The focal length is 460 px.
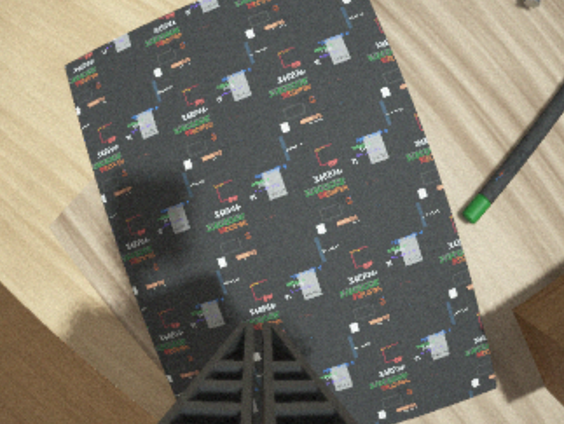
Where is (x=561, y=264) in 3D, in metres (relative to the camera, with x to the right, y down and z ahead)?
(0.150, 0.028, 0.213)

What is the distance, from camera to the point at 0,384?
0.490 meters

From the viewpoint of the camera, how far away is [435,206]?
0.690 feet

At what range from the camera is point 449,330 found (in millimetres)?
212

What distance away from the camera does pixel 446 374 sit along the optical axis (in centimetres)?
21.3

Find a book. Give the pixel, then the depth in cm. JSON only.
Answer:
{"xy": [283, 194], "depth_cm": 21.8}

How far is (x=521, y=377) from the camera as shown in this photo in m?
0.218

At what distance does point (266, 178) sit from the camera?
219 millimetres

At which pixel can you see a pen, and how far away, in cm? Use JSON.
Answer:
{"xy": [535, 133], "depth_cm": 20.3}

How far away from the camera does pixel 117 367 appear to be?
0.244 meters

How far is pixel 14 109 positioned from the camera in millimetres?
244

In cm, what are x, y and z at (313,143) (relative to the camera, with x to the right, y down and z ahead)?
(1.5, -3.2, 21.5)
